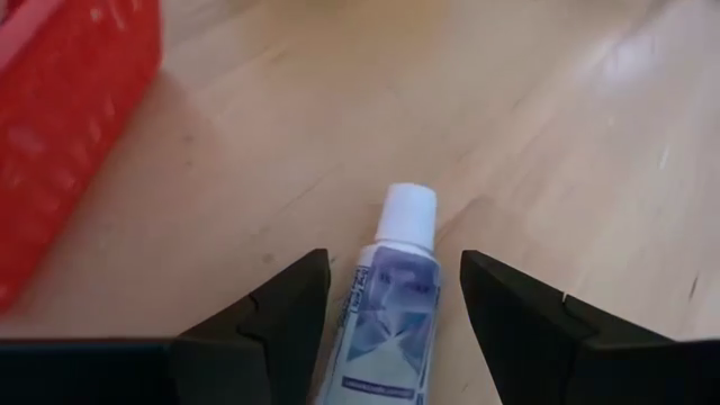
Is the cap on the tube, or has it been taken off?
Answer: It's on
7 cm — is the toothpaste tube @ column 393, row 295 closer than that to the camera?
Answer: no
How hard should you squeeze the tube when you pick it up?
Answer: Gently, so nothing squirts out
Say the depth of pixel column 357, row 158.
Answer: 12.3 cm
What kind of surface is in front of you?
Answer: A light wood-look surface
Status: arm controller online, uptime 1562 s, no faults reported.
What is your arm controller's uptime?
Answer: 1562 s
